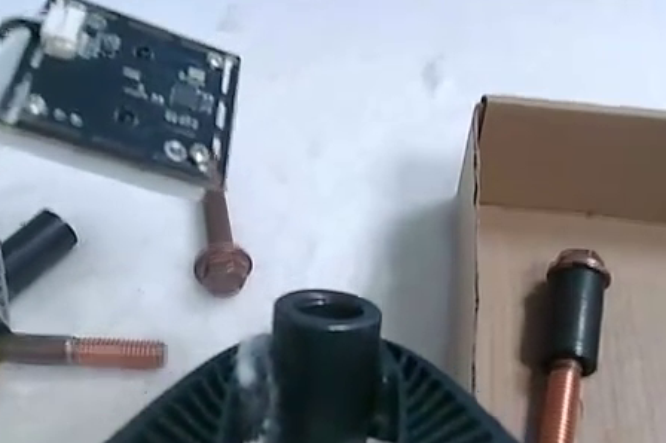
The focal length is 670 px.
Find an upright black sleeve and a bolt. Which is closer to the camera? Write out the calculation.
Upright black sleeve: at (321, 416), depth ≈ 11.9 cm
Bolt: at (216, 254), depth ≈ 23.8 cm
Depths: 11.9 < 23.8
Closer: upright black sleeve
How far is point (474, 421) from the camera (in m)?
0.104
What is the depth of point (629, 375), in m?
0.219
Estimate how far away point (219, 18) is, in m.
0.378
